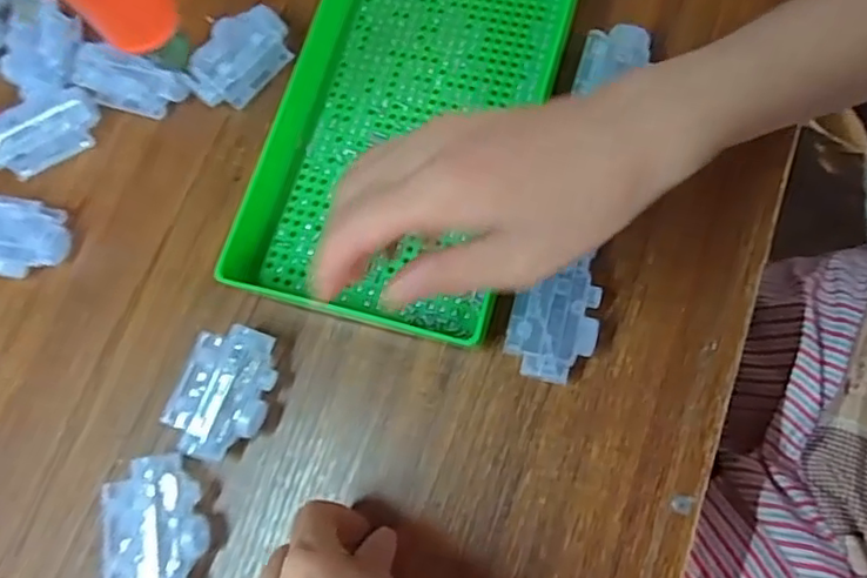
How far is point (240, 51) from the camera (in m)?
0.438
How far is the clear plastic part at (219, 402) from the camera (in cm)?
38.1
